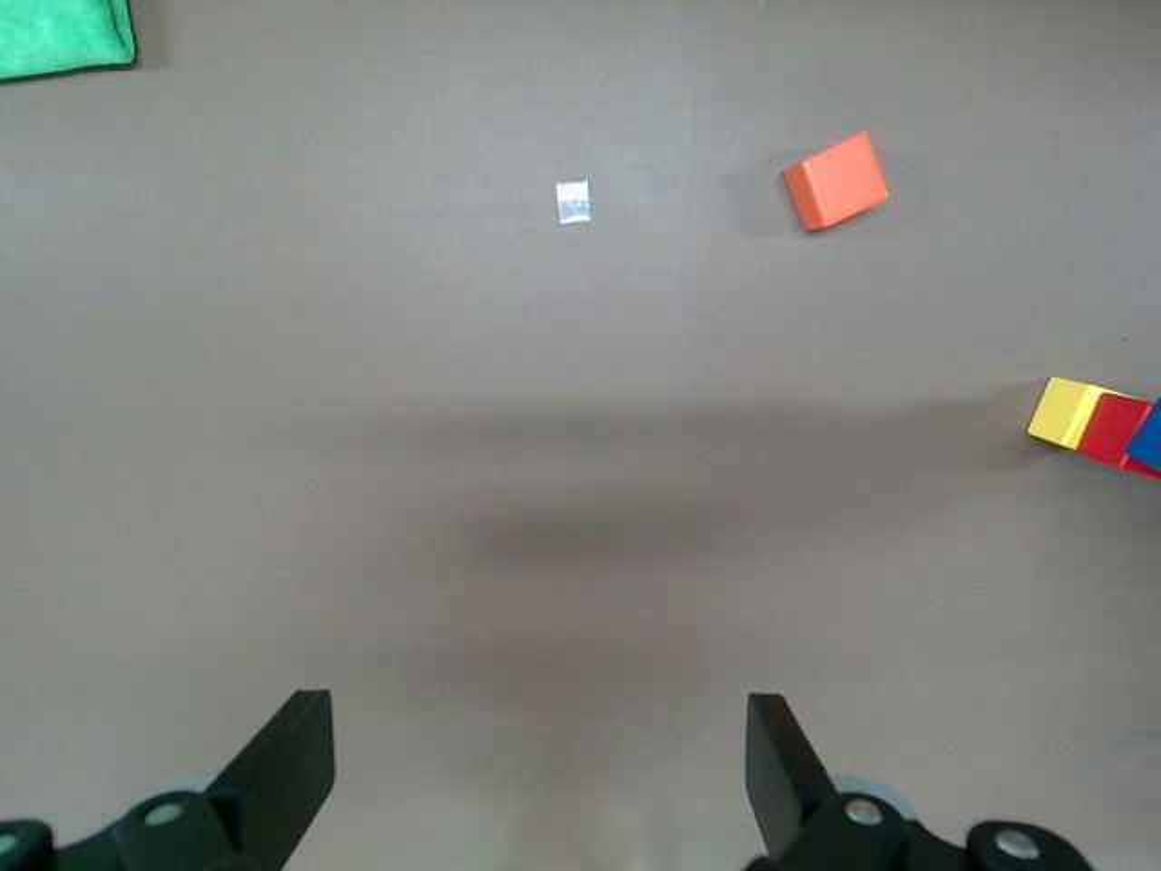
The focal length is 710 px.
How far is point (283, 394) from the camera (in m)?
0.573
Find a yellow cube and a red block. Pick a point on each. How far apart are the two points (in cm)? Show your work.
Yellow cube: pixel (1065, 407), depth: about 54.1 cm
Red block: pixel (1114, 421), depth: about 49.9 cm
Offset across the image: about 1.4 cm
Depth offset = 54.1 - 49.9 = 4.2 cm
Distance = sqrt(offset across the image^2 + depth offset^2) = sqrt(1.4^2 + 4.2^2) = 4.4 cm
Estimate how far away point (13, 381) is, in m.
0.572
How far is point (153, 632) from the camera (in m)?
0.630
